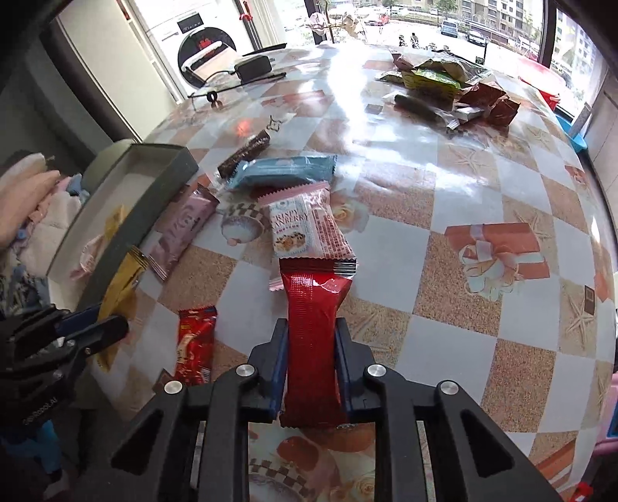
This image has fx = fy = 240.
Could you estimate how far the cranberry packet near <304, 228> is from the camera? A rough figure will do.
0.15 m.

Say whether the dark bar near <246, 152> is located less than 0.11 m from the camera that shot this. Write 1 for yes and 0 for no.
0

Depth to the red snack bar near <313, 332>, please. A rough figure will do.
0.10 m.

